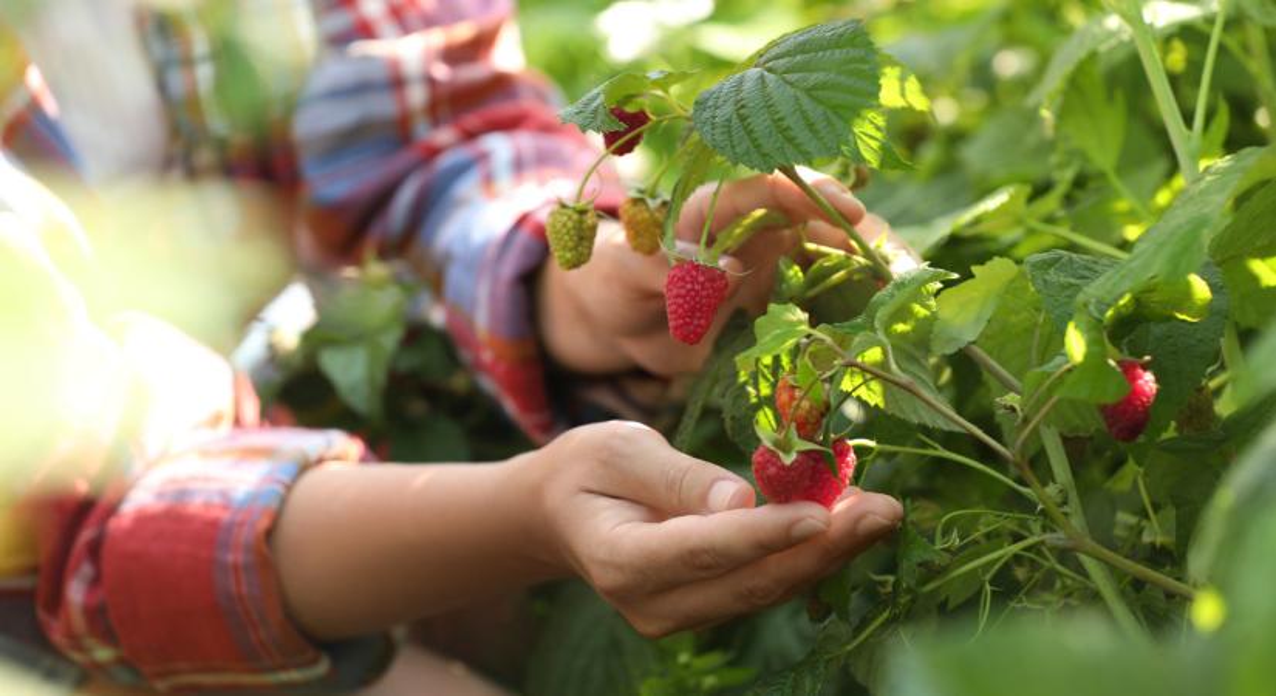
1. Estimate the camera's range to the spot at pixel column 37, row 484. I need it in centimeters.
70.4 cm
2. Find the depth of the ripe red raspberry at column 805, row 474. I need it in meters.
0.520 m
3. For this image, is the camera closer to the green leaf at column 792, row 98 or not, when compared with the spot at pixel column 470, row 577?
yes
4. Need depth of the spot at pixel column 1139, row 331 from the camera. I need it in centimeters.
54.7 cm
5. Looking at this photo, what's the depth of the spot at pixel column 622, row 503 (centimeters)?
57.3 cm
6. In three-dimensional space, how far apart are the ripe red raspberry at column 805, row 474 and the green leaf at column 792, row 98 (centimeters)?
8.8 cm
